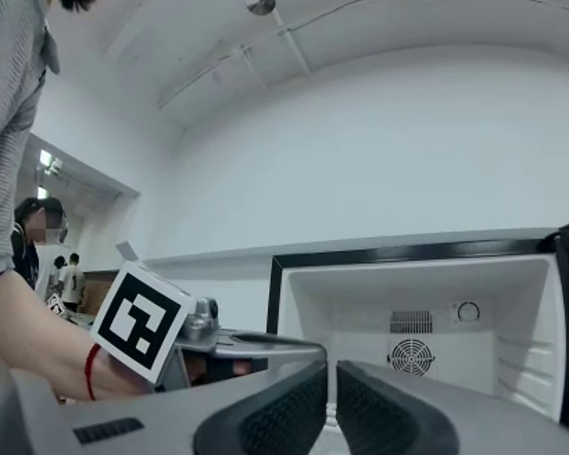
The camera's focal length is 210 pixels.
<question>Is pixel column 389, row 106 nearer the camera than the small round fan grille near column 408, row 357 is?</question>
<answer>No.</answer>
<question>Can you tell how far pixel column 229, row 185 is from the camera in feet?</question>
<answer>Somewhere near 5.8 feet.</answer>
